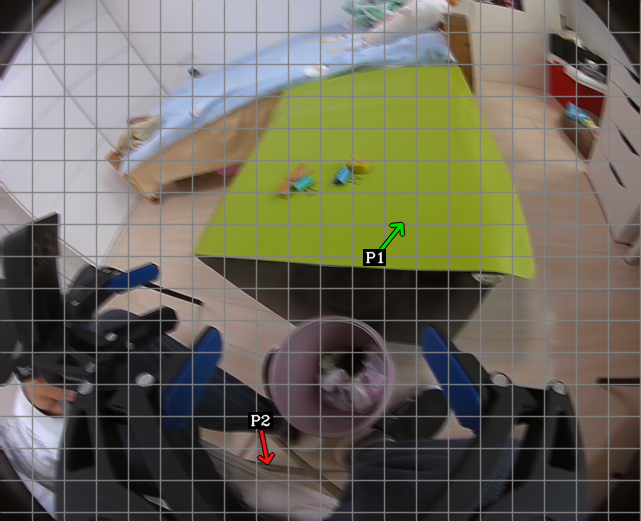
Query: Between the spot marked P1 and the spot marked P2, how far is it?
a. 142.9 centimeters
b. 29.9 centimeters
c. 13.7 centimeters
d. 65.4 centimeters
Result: d
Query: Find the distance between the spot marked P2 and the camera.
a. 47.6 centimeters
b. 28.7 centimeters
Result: a
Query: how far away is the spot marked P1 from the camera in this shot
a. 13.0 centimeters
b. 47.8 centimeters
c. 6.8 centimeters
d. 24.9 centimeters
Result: d
